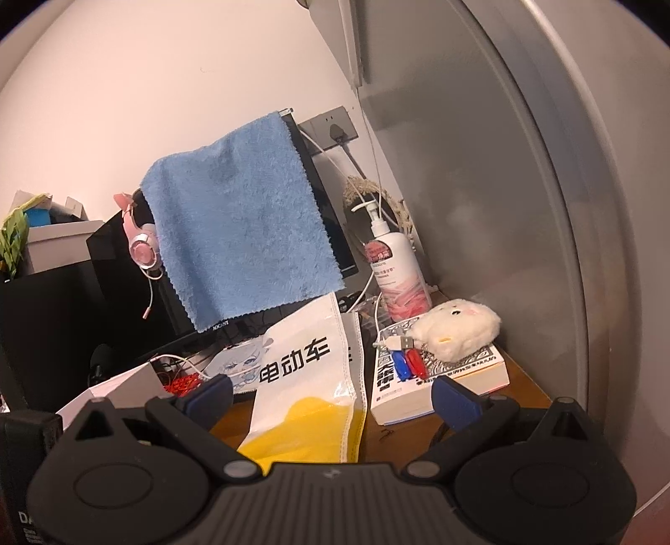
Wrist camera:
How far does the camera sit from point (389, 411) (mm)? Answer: 261 mm.
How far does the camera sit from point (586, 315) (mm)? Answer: 132 mm.
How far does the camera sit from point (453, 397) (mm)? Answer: 111 mm.
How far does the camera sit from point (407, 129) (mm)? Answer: 329 mm.
